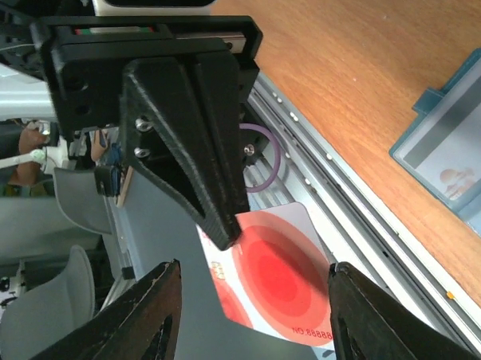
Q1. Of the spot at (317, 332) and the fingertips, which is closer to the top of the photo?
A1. the fingertips

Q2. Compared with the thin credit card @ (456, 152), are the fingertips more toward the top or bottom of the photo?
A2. bottom

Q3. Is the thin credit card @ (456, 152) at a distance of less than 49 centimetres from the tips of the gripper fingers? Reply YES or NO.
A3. YES

